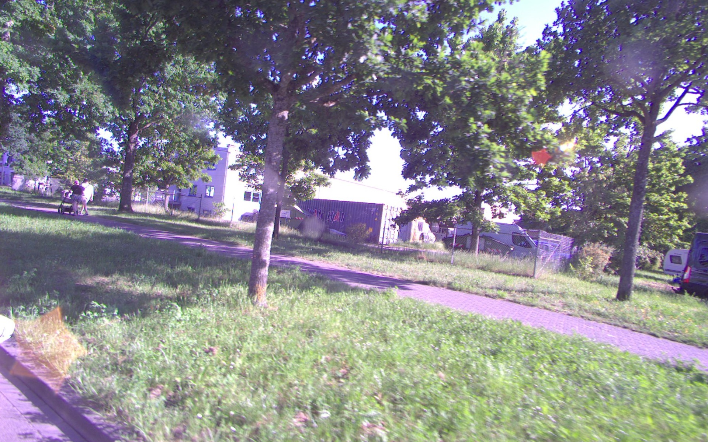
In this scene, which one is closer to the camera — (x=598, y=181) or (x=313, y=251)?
(x=313, y=251)

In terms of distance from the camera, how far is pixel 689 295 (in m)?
11.3

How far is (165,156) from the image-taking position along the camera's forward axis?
27619mm

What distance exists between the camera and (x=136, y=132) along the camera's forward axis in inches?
846

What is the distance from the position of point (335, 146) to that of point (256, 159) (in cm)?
1004

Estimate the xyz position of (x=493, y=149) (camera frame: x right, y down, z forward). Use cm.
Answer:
(150, -85, 397)

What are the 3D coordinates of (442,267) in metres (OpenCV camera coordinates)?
(3.02, 1.23, 12.63)

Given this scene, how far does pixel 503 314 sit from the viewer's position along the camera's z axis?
21.4 ft

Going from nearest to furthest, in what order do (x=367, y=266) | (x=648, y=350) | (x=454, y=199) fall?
1. (x=648, y=350)
2. (x=367, y=266)
3. (x=454, y=199)

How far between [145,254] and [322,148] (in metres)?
4.79

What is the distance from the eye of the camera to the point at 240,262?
8.24 m

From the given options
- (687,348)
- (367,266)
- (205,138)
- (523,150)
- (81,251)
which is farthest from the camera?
(205,138)

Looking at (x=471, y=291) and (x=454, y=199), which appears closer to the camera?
(x=471, y=291)

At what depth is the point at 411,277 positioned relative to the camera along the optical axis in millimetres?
9577

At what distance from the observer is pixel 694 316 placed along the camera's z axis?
8403 mm

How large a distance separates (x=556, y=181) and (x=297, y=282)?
45.6ft

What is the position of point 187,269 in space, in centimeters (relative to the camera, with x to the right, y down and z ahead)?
(-338, 75, 731)

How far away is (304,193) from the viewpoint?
22.9m

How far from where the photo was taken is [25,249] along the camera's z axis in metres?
7.60

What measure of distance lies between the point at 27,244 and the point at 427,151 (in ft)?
29.3

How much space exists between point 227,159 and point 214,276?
31.1 m

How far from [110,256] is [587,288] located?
45.5 feet

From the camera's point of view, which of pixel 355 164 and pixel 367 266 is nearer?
pixel 355 164
